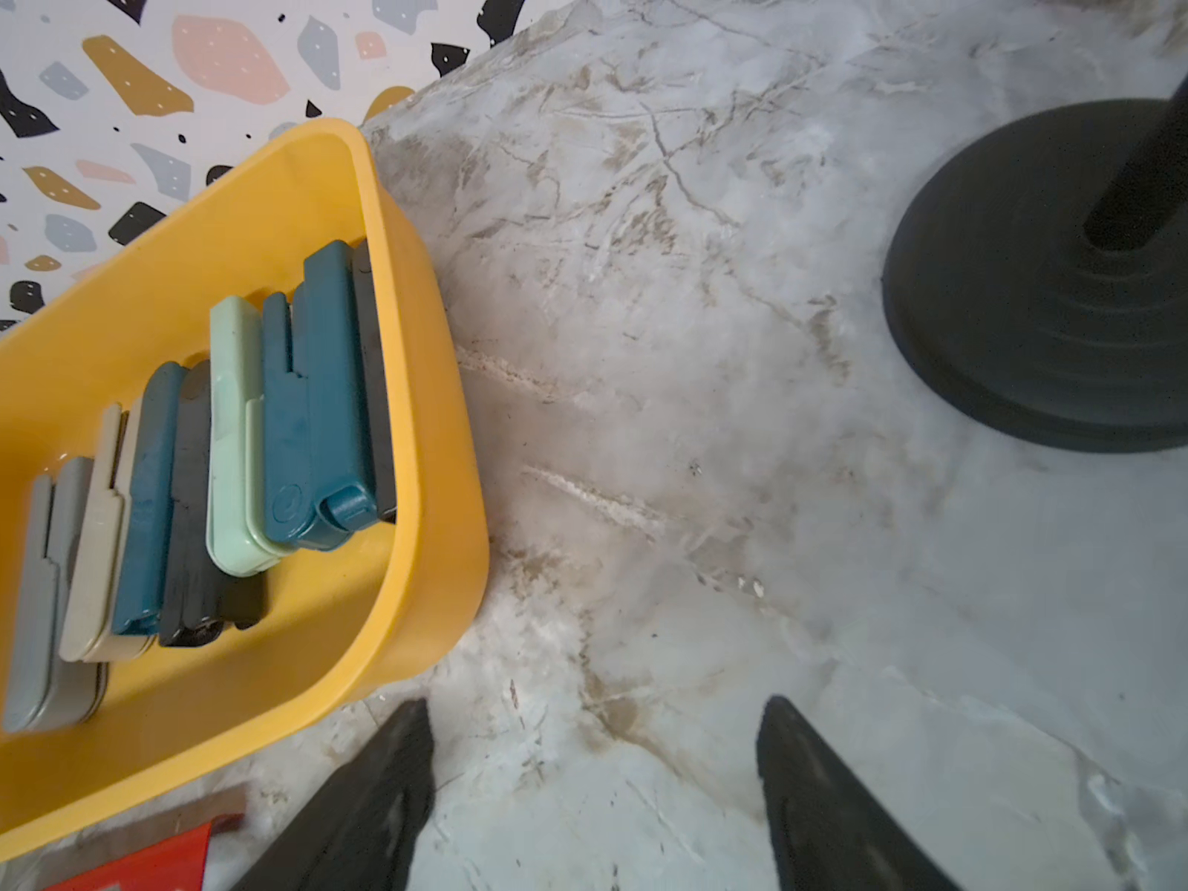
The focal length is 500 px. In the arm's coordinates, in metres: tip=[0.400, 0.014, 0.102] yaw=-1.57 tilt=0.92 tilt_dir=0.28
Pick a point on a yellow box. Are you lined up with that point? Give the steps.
Yellow box: pixel (350, 598)
Going straight down, the gripper lands at: (685, 704)
Offset right in the picture ≈ -0.149 m
Offset up in the picture ≈ 0.038 m
Picture right, in the arm's axes = (cos(yaw), sin(yaw)) = (cos(-1.57), sin(-1.57)) = (0.001, -1.000)
Picture up, in the arm's axes = (-sin(yaw), cos(yaw)) = (1.000, 0.001)
Move = offset right · picture right + offset up · picture up = -0.149 · (0.001, -1.000) + 0.038 · (1.000, 0.001) = (0.038, 0.149) m
New position = tip + move = (0.400, 0.014) + (0.038, 0.149) = (0.438, 0.163) m
Length of the move = √(0.038² + 0.149²) = 0.154 m
Lined up (within 0.02 m)? 0.154 ≥ 0.02, so no
